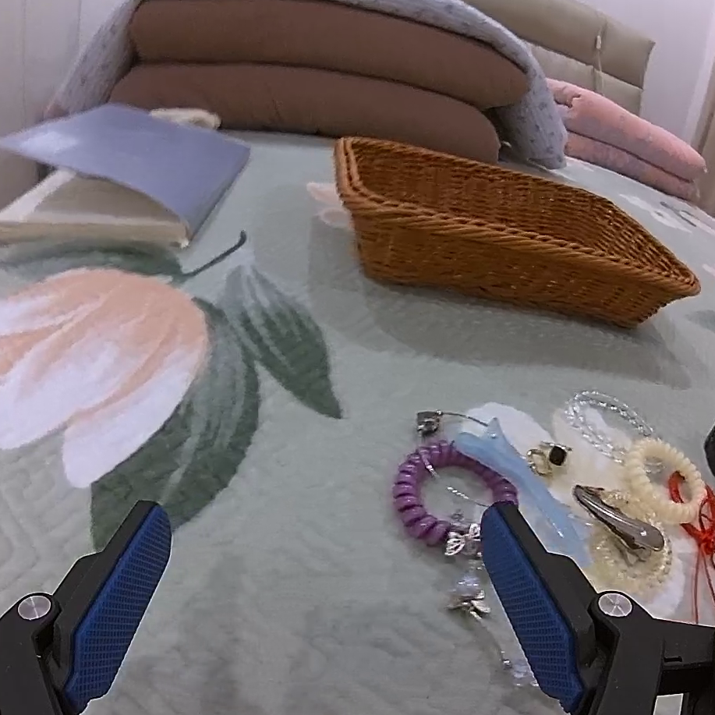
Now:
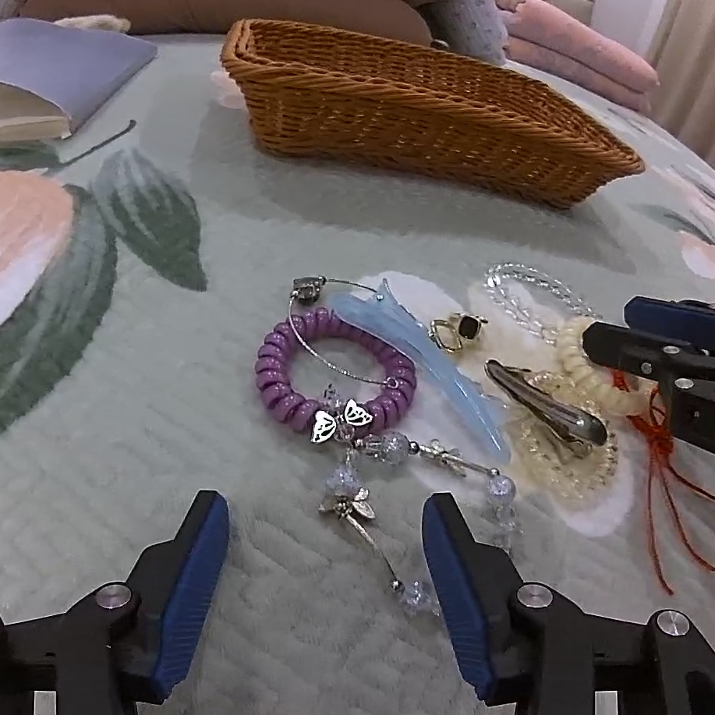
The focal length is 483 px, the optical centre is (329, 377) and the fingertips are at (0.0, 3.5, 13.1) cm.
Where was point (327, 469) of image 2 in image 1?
[455, 576]
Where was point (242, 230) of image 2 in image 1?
[365, 360]
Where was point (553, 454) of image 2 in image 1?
[621, 560]
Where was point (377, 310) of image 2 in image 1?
[490, 446]
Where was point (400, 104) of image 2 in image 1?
[497, 245]
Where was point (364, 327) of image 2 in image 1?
[478, 458]
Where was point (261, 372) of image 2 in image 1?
[400, 496]
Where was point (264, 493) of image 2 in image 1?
[404, 594]
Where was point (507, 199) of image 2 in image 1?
[580, 323]
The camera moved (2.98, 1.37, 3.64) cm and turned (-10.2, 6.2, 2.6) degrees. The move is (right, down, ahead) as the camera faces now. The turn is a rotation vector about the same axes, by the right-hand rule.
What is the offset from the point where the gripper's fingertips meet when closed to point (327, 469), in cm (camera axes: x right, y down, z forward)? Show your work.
Match in image 1: (455, 576)
Lens distortion: too large to triangulate
Depth by eye ≈ 14.1 cm
Right of the camera = (x - centre x) · depth / focal length = (327 - 329) · 14.1 / 483 = -0.1 cm
Down from the camera = (y - centre y) · depth / focal length = (469 - 377) · 14.1 / 483 = 2.7 cm
From the fingertips = (right, down, depth) - fingertips = (-0.1, 2.7, 14.1) - (0.0, 3.5, 13.1) = (-0.1, -0.8, 1.0) cm
Would closing now pinch that exact spot? maybe
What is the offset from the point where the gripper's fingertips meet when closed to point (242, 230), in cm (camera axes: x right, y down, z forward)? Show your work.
Match in image 1: (365, 360)
Lens distortion: small
Corrected for the turn = (365, 360) rotated by (10.2, -6.2, -2.6) degrees = (310, 272)
Shift in x = 310 - 242 = 68 px
Pixels from centre = 310 - 329 = -19 px
Depth = (focal length · move right - pixels from centre · move ahead) / shift = (483 · 2.98 - (-19) · 3.64) / 68 = (1439.34 - (-69.16)) / 68 = 1508.5 / 68 = 22.2 cm
Right of the camera ≈ -4.2 cm
Down from the camera ≈ -7.1 cm
From the fingertips = (right, down, depth) - fingertips = (-4.2, -7.1, 22.2) - (0.0, 3.5, 13.1) = (-4.2, -10.6, 9.1) cm
Would closing now pinch that exact spot? no
